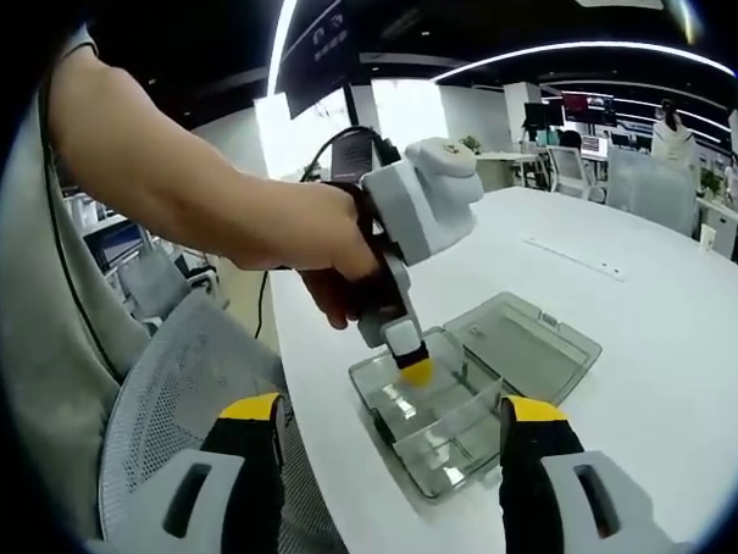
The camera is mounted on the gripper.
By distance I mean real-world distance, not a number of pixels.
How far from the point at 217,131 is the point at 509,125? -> Close to 605.6 cm.
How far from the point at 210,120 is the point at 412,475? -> Close to 486.0 cm.
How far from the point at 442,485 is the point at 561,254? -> Close to 51.7 cm.
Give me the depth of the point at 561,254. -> I'd say 45.0 cm.
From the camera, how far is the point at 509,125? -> 463.3 cm from the camera.
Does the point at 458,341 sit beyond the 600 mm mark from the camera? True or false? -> False
